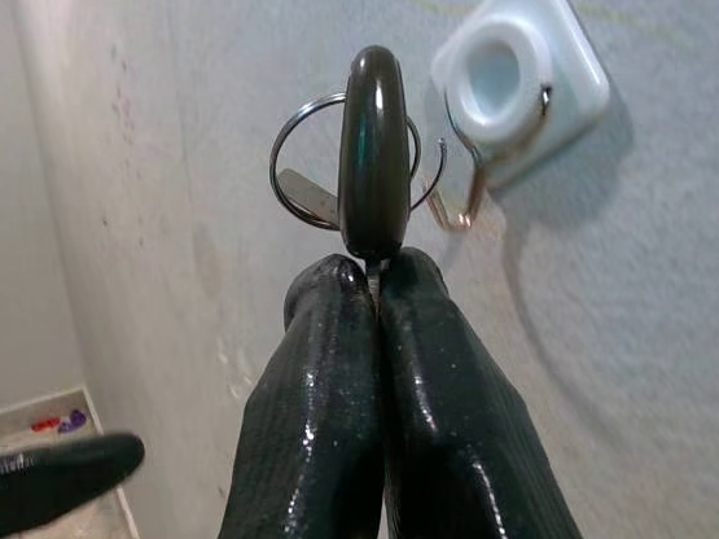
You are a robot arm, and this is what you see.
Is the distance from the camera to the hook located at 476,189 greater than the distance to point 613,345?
yep
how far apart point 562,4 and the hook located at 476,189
5.2 cm
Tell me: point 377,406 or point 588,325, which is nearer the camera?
point 377,406
